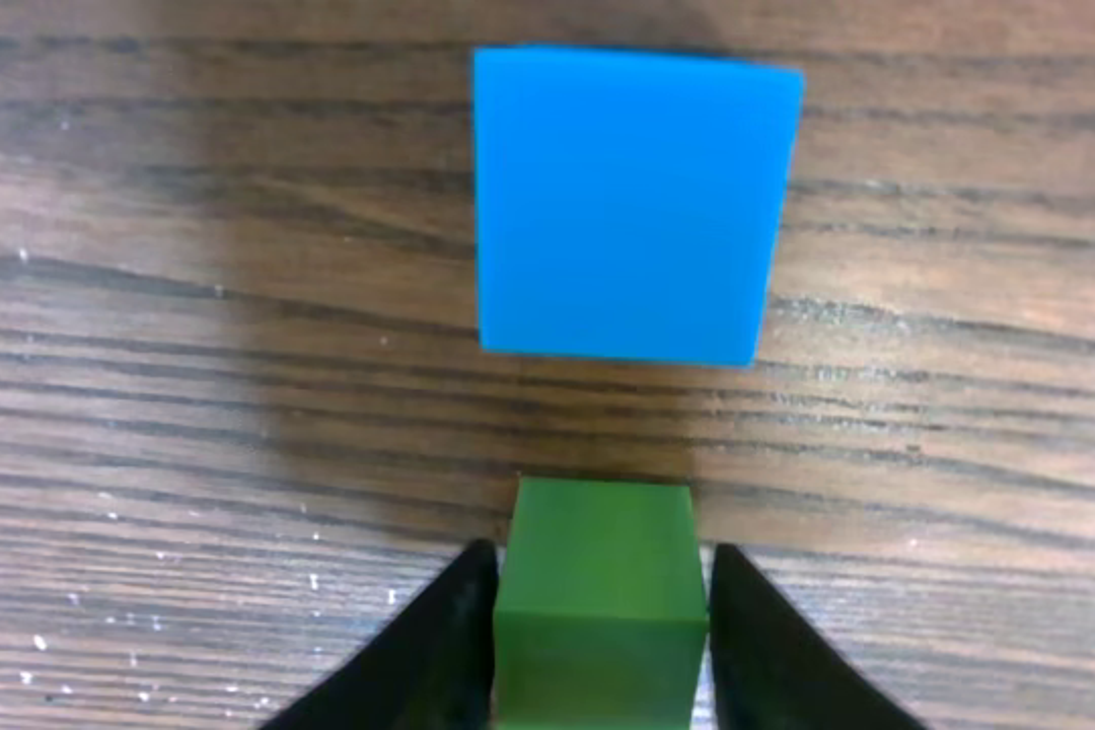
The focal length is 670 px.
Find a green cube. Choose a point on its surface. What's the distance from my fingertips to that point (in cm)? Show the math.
Where the fingertips would meet: at (603, 576), depth ≈ 9.9 cm
Green cube: at (603, 558), depth ≈ 8.7 cm
Forward = object depth - fingertip depth = 8.7 - 9.9 = -1.2 cm
Right of the fingertips ≈ 0.0 cm
Down from the fingertips ≈ -0.6 cm
Straight-line distance = sqrt(forward^2 + right^2 + down^2) = sqrt((-1.2)^2 + 0.0^2 + (-0.6)^2) = 1.3 cm
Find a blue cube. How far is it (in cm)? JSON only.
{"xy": [635, 203], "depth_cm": 6.0}
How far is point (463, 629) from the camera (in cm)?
7.4
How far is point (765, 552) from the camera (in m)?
0.11
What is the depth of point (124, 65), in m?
0.08
